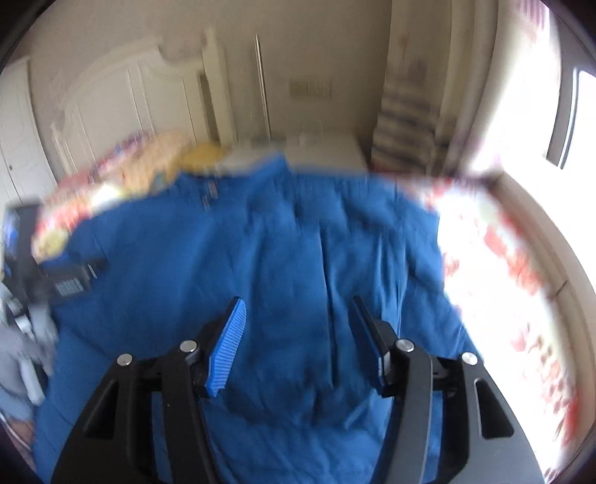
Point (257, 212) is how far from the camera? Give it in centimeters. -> 22.6 cm
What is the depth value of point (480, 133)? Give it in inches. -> 9.1 in
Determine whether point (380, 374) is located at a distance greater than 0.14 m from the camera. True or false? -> false
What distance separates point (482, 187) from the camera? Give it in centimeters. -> 29.1 cm
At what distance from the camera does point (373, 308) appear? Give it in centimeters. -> 14.3 cm
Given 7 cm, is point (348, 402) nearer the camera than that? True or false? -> false
